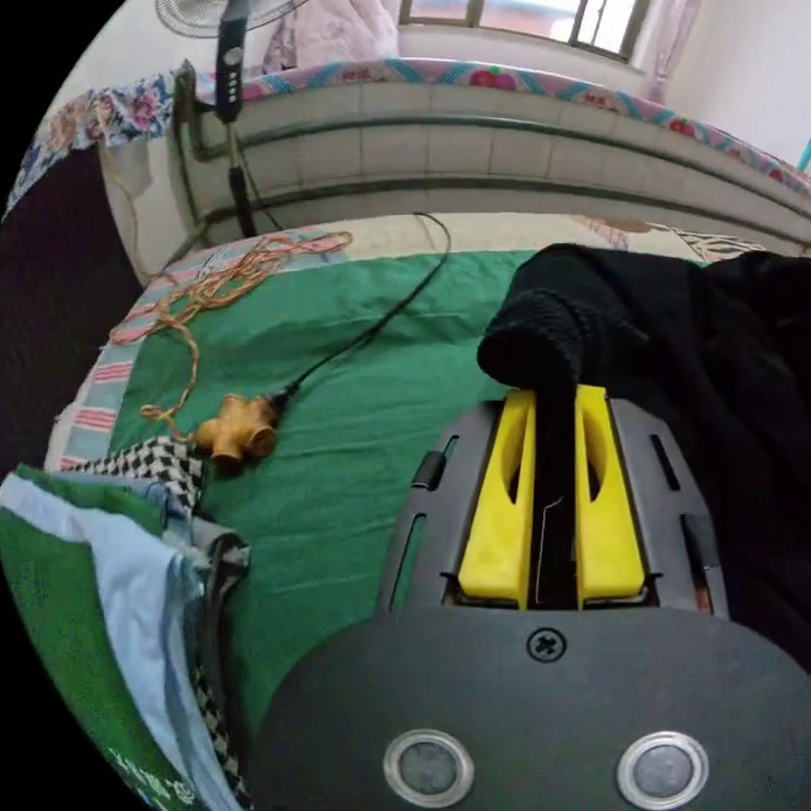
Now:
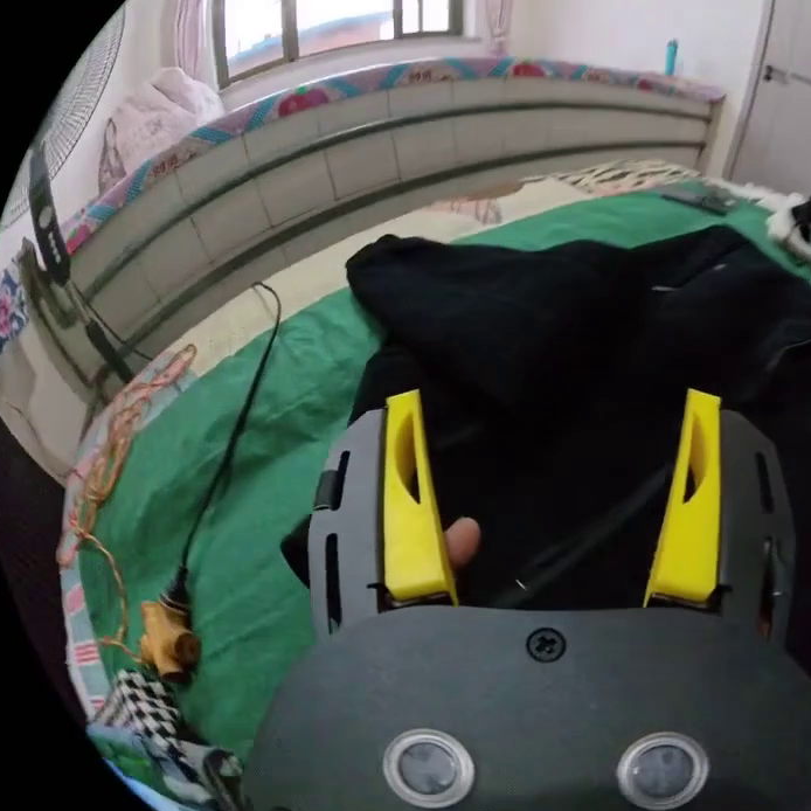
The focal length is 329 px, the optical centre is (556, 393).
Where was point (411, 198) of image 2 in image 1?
[552, 199]
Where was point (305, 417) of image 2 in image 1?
[453, 326]
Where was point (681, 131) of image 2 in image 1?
[794, 227]
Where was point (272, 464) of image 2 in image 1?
[414, 345]
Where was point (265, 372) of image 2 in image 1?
[431, 282]
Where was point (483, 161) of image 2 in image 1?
[617, 192]
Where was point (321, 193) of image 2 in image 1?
[479, 162]
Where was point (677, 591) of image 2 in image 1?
moved
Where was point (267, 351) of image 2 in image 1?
[435, 269]
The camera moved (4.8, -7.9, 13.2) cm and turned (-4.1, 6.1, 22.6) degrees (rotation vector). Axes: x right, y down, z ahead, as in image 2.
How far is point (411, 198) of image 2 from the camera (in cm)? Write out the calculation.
In image 1: (552, 199)
Lens distortion: too large to triangulate
Depth by eye ≈ 99.5 cm
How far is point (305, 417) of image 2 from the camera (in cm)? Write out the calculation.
In image 1: (453, 326)
Lens distortion: too large to triangulate
Depth by eye ≈ 29.2 cm
